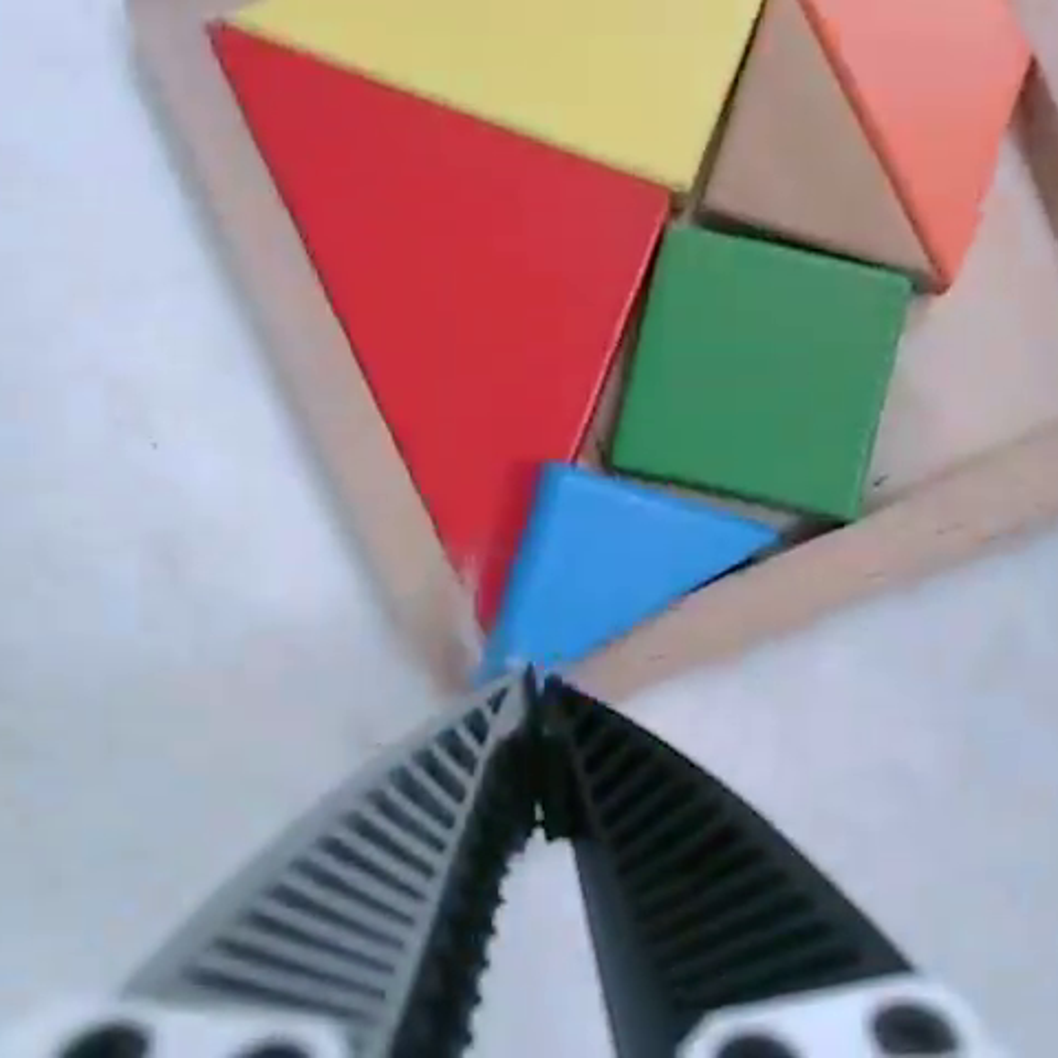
Operator: distance from camera to the green square in centimetres?
Robot: 13.8
Operator: What's the camera's distance to the red triangle at pixel 444,285 in centimetres?
Robot: 13.9
Operator: distance from camera to the light blue triangle at pixel 609,565 in centimetres?
Robot: 14.0
Operator: Edge to edge, how wide is the green square in centimetres?
Robot: 3.5
